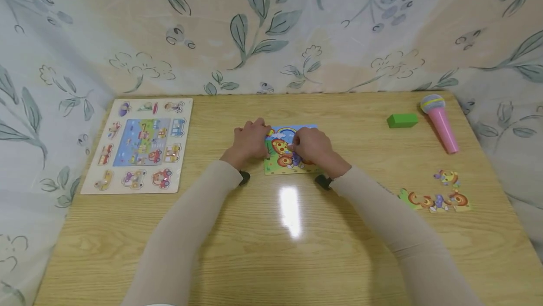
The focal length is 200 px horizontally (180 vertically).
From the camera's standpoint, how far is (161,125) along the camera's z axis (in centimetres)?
54.1

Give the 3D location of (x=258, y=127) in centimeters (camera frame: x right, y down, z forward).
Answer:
(-2.9, -6.5, 46.0)

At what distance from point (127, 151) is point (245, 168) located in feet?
1.001

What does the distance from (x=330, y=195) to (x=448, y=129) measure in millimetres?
365

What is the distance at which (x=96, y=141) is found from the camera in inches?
20.71

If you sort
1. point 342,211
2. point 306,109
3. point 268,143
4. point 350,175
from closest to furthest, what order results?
point 350,175 → point 342,211 → point 268,143 → point 306,109

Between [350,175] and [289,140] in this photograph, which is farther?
[289,140]

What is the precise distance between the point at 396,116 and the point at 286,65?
323 millimetres

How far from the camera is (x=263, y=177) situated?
492 mm

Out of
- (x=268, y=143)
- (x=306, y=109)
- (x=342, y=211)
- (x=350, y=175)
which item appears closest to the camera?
(x=350, y=175)

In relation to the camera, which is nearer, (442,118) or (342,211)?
(342,211)

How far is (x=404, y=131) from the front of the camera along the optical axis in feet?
1.798

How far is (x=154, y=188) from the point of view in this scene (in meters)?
0.472

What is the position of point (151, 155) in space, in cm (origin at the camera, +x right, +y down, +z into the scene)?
(-30.0, 0.7, 50.6)

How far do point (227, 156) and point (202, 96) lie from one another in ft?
0.948

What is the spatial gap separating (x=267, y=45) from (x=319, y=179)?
0.345 m

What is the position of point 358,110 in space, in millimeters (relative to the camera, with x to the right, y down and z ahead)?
(246, -132, 579)

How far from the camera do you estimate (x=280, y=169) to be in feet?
1.630

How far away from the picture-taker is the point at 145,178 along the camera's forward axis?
1.581 feet

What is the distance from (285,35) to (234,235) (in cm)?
46.9

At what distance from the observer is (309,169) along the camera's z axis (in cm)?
49.4

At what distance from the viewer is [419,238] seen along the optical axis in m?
0.312

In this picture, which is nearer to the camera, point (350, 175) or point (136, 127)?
point (350, 175)
